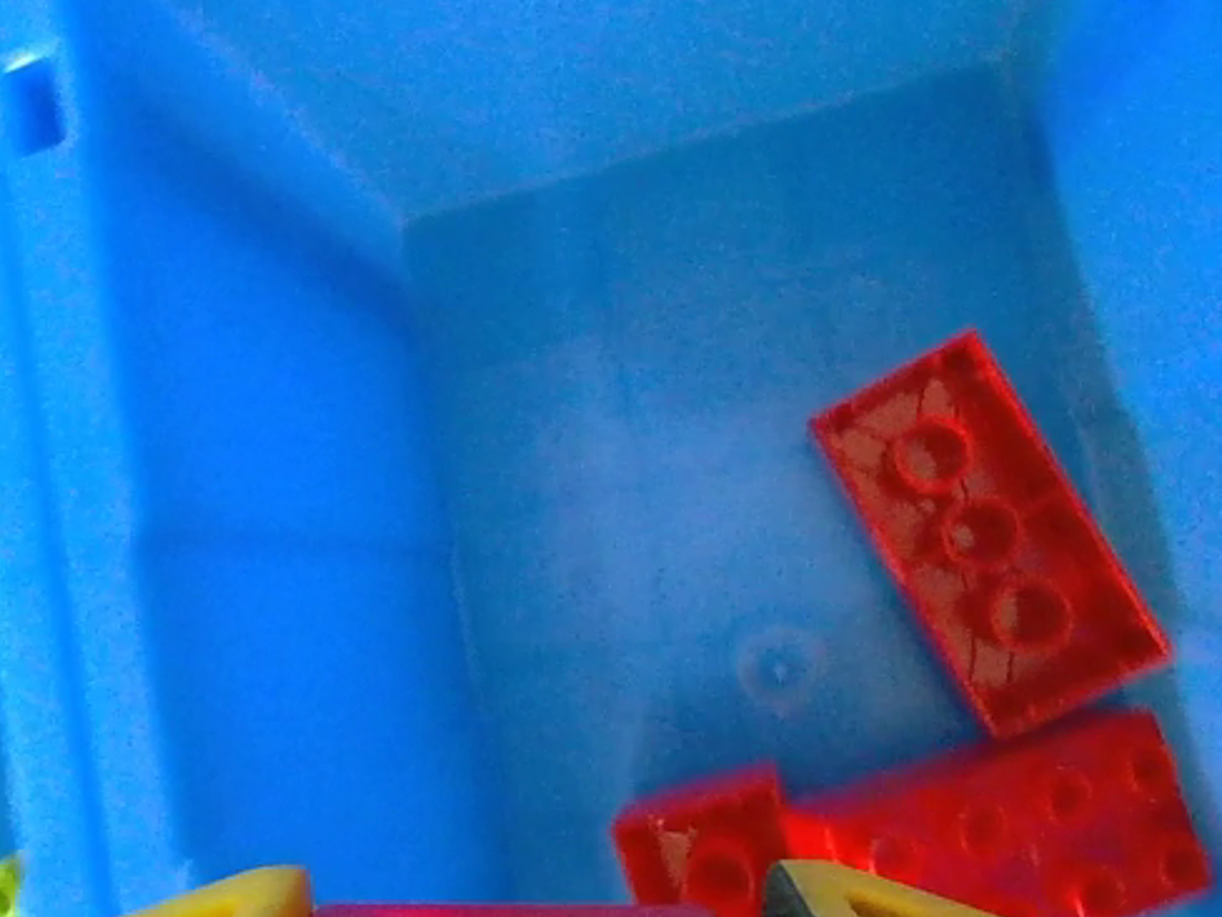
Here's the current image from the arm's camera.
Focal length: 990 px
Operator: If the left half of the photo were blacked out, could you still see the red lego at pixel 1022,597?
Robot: yes
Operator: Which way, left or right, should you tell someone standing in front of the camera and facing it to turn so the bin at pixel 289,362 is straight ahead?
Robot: right
